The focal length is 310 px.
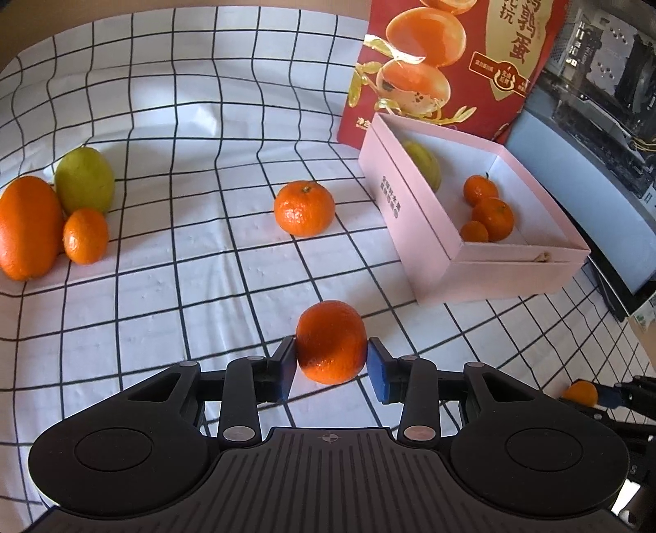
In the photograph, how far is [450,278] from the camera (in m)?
0.20

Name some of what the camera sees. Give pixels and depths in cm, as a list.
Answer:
- green pear (83, 180): 17.6 cm
- deep-orange mandarin (330, 340): 13.0 cm
- small mandarin (85, 235): 16.3 cm
- lone mandarin (304, 208): 22.0 cm
- pink box (417, 213): 22.4 cm
- checkered tabletop (163, 287): 19.0 cm

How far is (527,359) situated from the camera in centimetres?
21.2

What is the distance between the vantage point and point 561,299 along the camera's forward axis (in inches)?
10.73

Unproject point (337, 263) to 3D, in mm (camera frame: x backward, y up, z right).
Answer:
(-237, 5, 7)

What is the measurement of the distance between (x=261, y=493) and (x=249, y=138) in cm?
31.0

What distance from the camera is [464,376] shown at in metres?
0.09

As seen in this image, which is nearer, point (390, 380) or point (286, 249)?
point (390, 380)

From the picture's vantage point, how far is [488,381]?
0.266ft

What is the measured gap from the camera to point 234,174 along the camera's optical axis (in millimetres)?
284

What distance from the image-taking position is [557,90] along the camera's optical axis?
0.33 m

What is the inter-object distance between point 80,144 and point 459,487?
13.84 inches

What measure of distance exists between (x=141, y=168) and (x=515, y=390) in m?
0.31

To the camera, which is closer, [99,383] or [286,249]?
[99,383]

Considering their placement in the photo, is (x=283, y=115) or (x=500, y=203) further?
(x=283, y=115)

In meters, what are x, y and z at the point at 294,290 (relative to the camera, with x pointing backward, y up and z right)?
(-0.213, -0.014, -0.023)

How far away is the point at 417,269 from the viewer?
0.744ft

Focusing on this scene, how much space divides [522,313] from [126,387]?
318 mm
